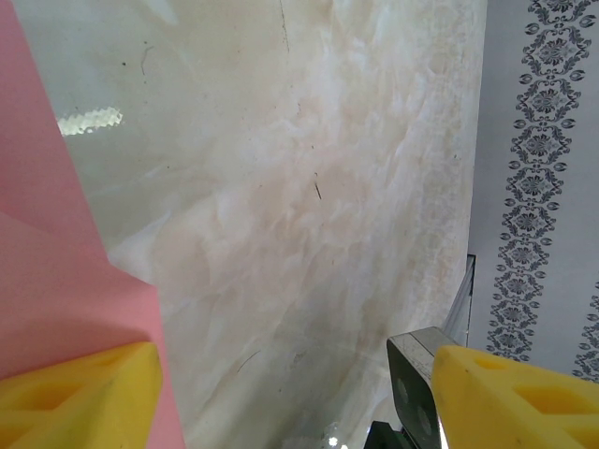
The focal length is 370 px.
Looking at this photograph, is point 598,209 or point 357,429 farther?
point 598,209

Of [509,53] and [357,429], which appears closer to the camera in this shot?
[357,429]

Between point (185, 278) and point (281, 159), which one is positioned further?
point (281, 159)

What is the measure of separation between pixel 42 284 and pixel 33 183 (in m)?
0.021

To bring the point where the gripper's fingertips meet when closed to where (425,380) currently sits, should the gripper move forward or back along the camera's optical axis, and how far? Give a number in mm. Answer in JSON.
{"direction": "forward", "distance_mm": 23}

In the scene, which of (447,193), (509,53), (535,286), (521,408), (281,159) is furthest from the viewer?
(535,286)

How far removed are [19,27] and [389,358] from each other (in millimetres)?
147

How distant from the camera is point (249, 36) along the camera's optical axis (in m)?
0.115

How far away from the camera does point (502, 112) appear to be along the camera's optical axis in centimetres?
50.3

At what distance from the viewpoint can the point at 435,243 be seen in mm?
371

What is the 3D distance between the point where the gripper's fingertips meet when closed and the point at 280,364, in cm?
7.1

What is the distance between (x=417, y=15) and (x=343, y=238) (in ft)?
0.522

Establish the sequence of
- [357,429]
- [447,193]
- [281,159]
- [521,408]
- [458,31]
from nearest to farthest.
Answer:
[521,408] < [281,159] < [357,429] < [458,31] < [447,193]

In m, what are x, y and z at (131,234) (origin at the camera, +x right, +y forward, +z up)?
(-0.041, 0.092, -0.002)

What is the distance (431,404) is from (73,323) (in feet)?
0.345

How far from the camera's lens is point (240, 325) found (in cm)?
13.3

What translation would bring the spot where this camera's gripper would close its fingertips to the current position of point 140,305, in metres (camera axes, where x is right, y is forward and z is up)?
(-0.041, 0.003, 0.014)

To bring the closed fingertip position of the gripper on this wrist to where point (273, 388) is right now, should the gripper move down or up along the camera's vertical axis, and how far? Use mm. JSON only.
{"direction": "down", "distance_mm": 35}

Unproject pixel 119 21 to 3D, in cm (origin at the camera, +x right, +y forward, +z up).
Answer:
(-3.9, 8.1, 4.6)

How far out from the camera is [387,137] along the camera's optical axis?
22.3 cm

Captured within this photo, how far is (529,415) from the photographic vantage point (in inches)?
2.34

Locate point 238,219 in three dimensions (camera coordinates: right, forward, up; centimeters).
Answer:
(-1.9, 12.4, 0.3)

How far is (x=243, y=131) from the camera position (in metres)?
0.120

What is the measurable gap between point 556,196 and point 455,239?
0.189 metres

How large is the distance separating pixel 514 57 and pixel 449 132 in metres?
0.220

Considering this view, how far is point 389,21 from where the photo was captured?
20.2 cm

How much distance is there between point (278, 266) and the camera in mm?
148
